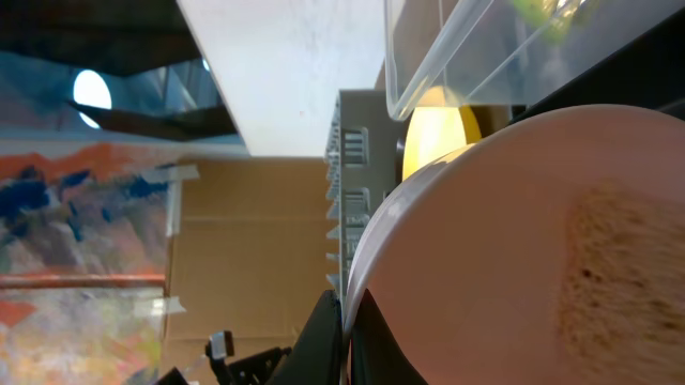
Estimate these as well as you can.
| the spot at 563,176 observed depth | 12 cm |
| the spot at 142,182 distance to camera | 119 cm |
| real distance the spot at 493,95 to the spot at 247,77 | 68 cm |
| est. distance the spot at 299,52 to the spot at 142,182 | 83 cm |
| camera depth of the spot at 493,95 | 18 cm |
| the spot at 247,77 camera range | 76 cm |
